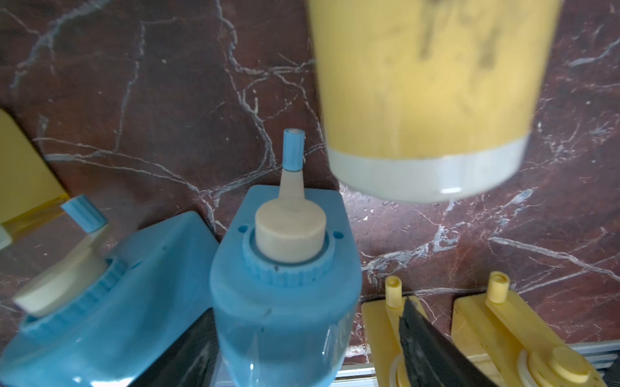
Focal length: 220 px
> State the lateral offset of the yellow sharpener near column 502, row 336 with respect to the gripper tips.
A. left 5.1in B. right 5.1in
B. right 5.1in
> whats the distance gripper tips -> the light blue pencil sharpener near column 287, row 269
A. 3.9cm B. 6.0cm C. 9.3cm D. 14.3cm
A. 3.9cm
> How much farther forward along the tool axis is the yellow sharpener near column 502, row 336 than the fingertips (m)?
0.026m
